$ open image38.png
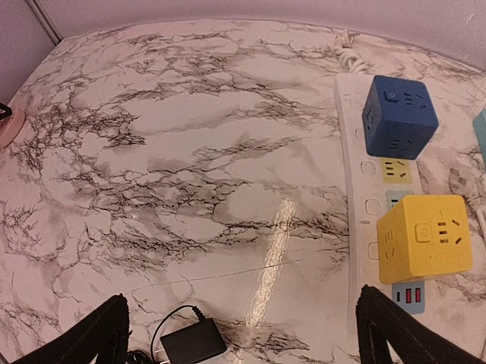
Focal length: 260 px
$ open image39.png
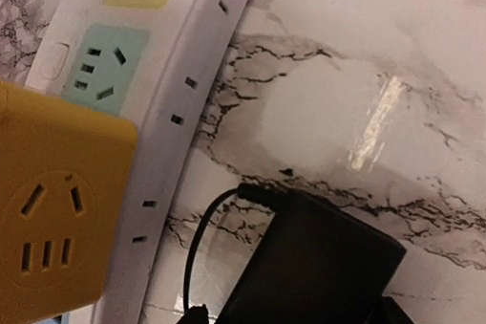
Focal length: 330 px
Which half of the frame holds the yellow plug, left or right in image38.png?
right

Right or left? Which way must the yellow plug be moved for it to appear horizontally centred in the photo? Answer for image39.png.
right

